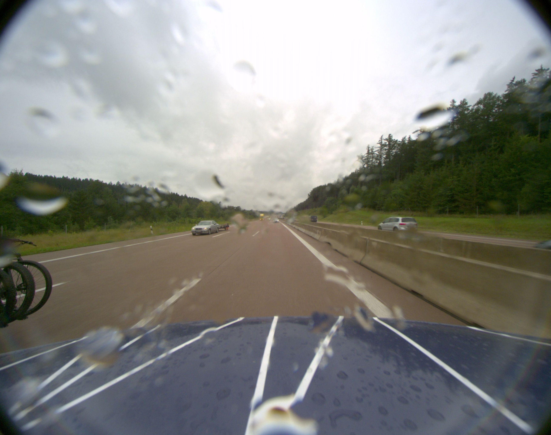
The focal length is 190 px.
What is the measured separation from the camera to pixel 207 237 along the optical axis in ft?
57.3

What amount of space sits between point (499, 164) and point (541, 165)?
333 inches

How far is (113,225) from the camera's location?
130ft

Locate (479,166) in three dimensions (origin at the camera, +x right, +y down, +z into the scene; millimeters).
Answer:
(40474, -10526, 38526)

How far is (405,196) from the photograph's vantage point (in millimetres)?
51477

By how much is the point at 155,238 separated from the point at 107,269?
40.3 ft

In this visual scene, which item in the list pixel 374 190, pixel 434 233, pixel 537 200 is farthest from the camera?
pixel 374 190

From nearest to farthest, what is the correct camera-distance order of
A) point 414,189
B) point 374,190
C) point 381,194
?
point 414,189 → point 381,194 → point 374,190

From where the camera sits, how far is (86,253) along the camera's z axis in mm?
10336

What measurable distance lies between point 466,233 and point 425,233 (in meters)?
10.5

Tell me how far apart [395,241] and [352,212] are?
76138mm

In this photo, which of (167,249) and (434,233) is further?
(434,233)

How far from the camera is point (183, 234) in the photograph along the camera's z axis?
72.3ft

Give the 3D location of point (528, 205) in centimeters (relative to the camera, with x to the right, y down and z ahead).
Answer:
(3357, -190, 2580)

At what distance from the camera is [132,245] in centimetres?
1354

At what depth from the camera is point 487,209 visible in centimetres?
3216

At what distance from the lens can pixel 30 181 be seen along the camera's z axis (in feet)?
99.9

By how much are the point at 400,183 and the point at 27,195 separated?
93825 millimetres

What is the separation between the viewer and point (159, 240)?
51.3ft

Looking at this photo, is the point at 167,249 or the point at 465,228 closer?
the point at 167,249

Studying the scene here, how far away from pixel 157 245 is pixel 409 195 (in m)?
57.9

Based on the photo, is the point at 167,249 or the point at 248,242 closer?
the point at 167,249

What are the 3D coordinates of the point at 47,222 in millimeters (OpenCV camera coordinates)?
(-39193, 471, 33046)
